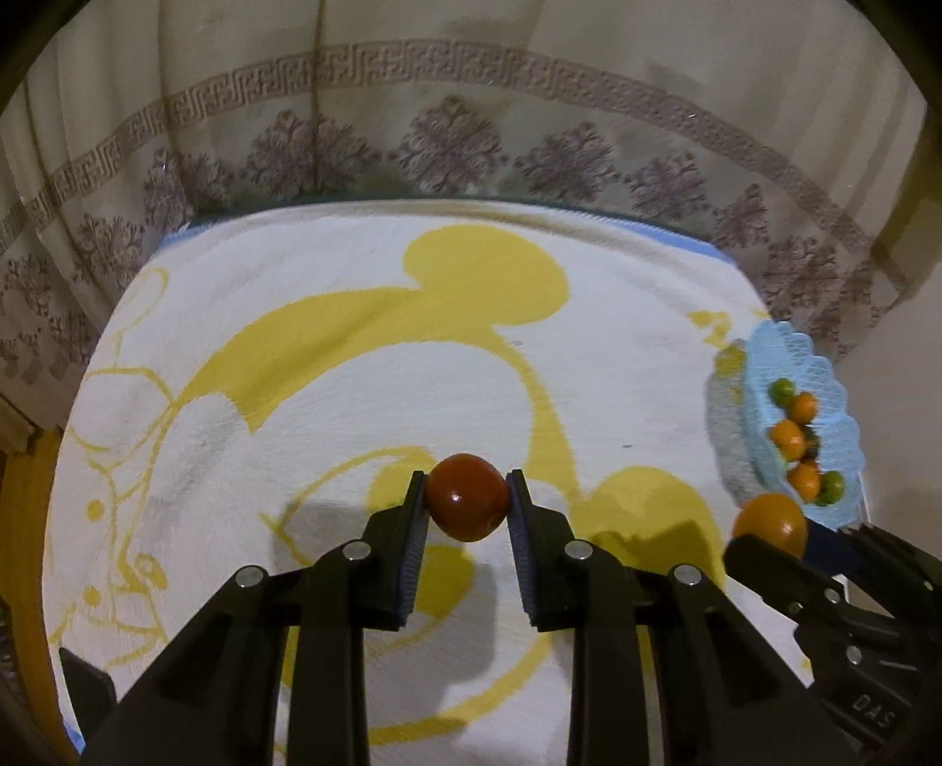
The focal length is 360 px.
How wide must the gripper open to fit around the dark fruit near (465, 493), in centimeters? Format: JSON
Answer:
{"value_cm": 3}
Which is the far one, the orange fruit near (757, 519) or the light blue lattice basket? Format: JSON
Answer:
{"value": "light blue lattice basket"}
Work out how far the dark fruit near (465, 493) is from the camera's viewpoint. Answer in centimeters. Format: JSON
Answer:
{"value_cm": 10}
